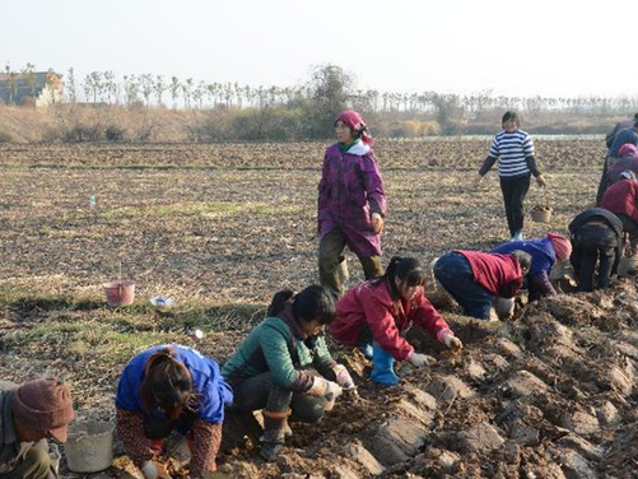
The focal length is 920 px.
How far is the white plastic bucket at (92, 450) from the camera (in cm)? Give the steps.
Edges: (88, 419), (88, 473)
Real size ~ 26.5 cm
Apparent size = 473 - 419 = 54 px
Depth = focal length * real size / apparent size = 920 * 26.5 / 54 = 451.5 cm
